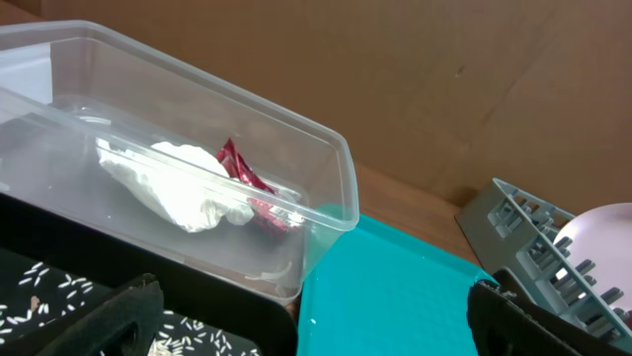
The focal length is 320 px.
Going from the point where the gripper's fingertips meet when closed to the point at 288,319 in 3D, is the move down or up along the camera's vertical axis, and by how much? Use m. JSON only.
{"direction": "down", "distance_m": 0.068}

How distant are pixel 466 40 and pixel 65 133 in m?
0.549

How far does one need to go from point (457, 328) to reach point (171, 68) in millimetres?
438

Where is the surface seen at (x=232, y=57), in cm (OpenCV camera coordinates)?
(-14.5, -20.7, 54.7)

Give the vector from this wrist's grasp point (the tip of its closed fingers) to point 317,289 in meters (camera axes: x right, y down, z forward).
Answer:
(0.001, 0.076, 0.225)

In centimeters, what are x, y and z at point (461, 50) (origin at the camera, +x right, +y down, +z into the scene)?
(23.9, -21.2, 52.7)

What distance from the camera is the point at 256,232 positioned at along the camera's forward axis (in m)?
0.266

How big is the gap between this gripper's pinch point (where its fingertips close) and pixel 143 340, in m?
0.048

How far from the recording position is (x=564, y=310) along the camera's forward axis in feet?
1.280

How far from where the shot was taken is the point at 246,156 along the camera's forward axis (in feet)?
1.350

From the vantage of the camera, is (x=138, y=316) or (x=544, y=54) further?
(x=544, y=54)

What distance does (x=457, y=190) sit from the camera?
0.670 m

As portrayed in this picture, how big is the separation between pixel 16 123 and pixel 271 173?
25.8 centimetres

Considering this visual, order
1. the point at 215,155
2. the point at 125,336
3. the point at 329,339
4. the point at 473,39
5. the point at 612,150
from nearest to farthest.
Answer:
the point at 125,336
the point at 329,339
the point at 215,155
the point at 473,39
the point at 612,150

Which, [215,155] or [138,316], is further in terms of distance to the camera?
[215,155]

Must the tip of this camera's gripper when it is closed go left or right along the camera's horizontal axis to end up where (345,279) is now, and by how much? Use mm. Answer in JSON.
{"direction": "right", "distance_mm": 31}

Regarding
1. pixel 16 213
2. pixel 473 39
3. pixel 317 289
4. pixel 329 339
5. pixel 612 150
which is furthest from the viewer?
pixel 612 150

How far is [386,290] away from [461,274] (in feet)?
0.537

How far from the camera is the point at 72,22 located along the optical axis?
0.313m

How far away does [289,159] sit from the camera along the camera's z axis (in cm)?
41.2

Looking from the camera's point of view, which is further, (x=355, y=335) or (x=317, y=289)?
(x=317, y=289)

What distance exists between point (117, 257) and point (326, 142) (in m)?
0.247

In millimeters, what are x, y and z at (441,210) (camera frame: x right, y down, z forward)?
(245, 61, 631)

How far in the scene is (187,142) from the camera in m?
0.400

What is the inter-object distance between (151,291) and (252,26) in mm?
517

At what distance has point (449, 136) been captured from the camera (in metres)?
0.609

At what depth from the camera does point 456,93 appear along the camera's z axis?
22.20 inches
